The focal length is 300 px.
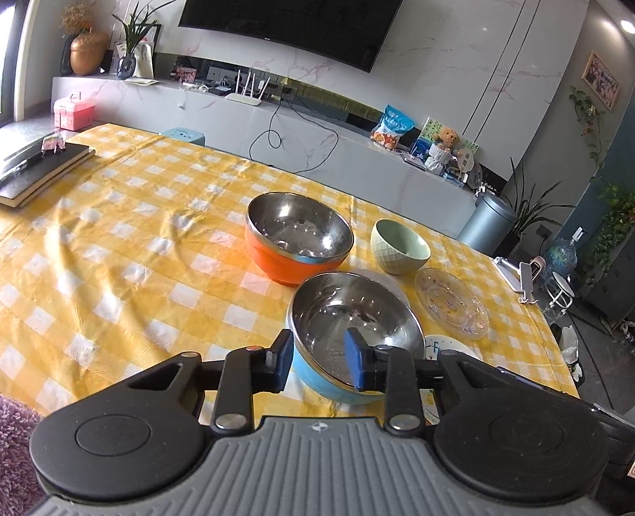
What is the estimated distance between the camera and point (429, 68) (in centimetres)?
138.1

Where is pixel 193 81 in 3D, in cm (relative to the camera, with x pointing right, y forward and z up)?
(-79.7, 150.8, 117.6)

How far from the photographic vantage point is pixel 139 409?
0.057m

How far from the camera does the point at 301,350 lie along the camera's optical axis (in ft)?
0.707

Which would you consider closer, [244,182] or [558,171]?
[244,182]

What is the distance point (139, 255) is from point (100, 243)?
0.190 ft

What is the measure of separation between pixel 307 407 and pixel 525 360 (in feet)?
1.341

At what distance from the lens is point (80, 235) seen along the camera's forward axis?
28.0 cm

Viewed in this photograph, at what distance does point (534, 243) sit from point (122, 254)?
267.8 cm

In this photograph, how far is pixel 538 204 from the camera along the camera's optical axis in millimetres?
1605

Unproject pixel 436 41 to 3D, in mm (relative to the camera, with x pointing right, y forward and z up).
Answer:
(694, 1266, 1312)

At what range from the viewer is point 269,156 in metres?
1.571

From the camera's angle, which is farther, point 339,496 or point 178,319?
point 178,319

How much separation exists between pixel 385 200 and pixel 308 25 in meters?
1.129

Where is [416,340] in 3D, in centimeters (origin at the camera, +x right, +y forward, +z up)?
(8.7, 24.7, -6.7)

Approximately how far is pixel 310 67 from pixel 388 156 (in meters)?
0.719

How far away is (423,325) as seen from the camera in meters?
0.385

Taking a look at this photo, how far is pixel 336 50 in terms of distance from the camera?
51.76 inches

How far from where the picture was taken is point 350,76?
4.856 feet

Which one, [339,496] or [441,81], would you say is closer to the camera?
[339,496]

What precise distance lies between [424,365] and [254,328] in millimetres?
222

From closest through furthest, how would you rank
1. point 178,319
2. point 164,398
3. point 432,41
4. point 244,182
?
point 164,398
point 178,319
point 244,182
point 432,41

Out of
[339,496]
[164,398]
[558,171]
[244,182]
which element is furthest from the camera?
[558,171]
